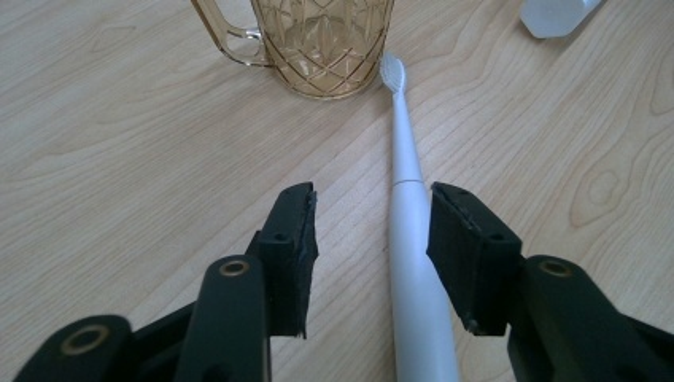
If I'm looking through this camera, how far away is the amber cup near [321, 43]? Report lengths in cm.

The depth is 17.1 cm.

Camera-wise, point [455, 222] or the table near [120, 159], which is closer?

Should be point [455, 222].

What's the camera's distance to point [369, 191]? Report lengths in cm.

About 18.7 cm from the camera.

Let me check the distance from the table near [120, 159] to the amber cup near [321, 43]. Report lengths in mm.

Close to 129 mm.

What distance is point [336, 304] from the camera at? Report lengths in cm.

16.5 cm, roughly.

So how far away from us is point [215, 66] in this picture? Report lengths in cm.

About 21.7 cm from the camera.

